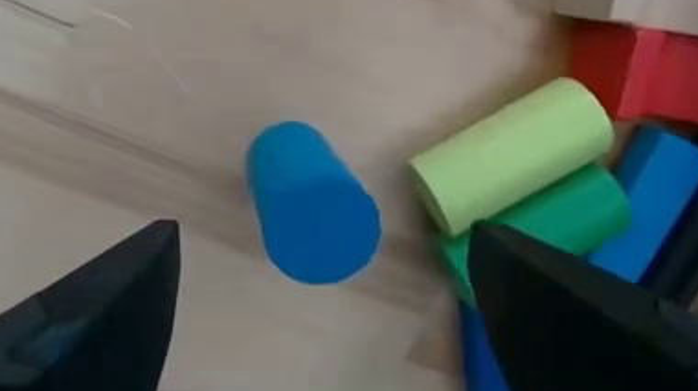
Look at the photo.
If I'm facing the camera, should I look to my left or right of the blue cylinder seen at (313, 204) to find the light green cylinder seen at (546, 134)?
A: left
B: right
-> A
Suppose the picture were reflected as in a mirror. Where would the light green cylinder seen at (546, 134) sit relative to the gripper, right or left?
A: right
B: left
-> B
